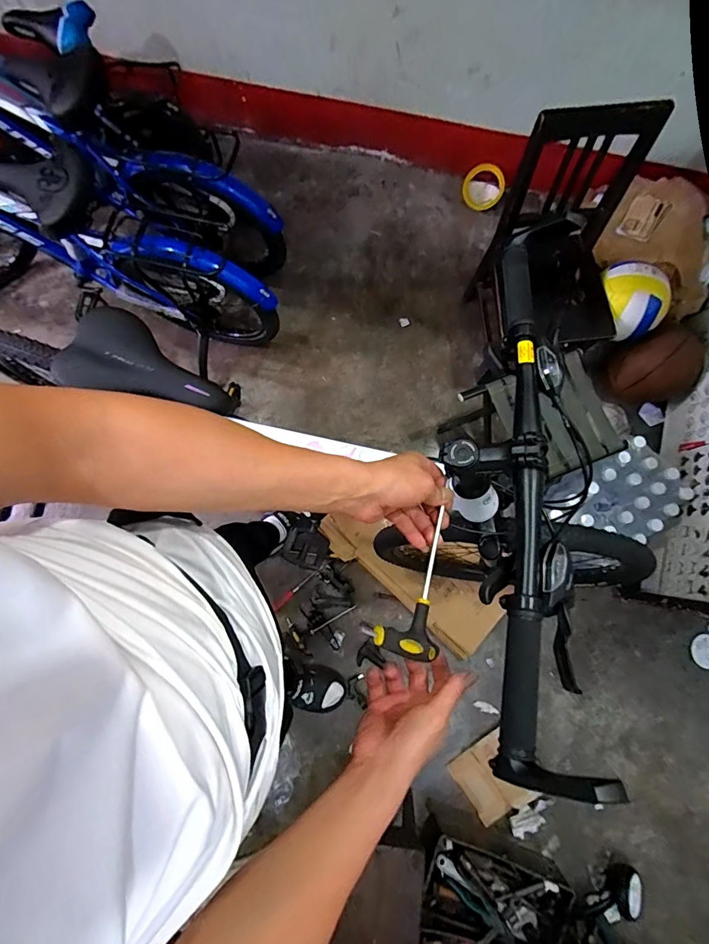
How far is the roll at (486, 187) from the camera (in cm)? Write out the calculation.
Opposite edges: (483, 163), (483, 212)
True size ≈ 16.9 cm
Size in the image = 212 − 163 = 49 px
Focal length ≈ 440 px
Depth = focal length × true size ÷ size in the image = 440 × 16.9 ÷ 49 = 151.8 cm
